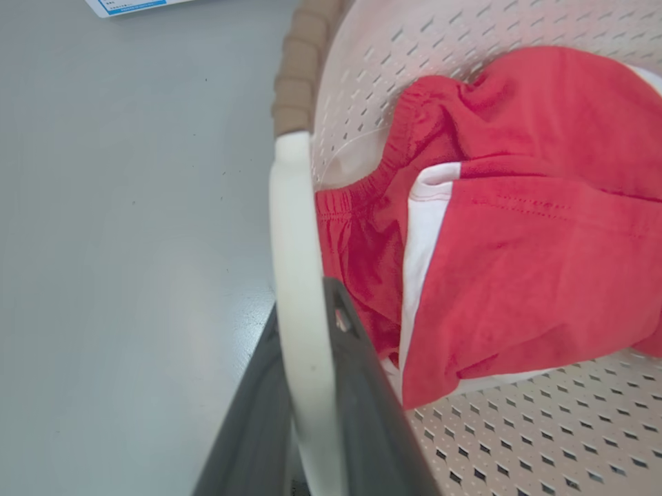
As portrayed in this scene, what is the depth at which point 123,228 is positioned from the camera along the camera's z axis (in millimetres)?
218

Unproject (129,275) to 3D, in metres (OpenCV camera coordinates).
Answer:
(-0.136, 0.018, 0.220)

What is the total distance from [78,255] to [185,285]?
0.074 meters

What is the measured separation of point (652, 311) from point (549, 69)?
0.135 m

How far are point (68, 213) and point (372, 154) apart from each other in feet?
0.670

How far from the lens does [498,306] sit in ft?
0.522

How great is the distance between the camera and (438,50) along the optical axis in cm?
15.0

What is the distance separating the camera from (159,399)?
0.228 m

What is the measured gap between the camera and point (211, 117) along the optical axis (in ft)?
0.726

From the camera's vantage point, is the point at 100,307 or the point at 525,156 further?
the point at 100,307

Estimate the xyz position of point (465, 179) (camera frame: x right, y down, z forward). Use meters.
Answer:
(0.061, -0.032, 0.156)

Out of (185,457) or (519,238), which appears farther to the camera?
(185,457)

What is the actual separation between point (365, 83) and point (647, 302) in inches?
7.02

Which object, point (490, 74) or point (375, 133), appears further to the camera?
point (375, 133)

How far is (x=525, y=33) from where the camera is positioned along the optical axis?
0.496 feet

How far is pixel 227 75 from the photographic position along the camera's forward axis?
8.69 inches

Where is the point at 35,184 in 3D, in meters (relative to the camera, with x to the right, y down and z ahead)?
(-0.199, -0.043, 0.211)

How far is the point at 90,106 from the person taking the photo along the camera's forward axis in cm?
21.2

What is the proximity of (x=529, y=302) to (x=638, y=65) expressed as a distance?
5.72 inches

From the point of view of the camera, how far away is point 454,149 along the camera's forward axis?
0.161m

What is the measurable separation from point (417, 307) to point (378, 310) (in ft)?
0.091
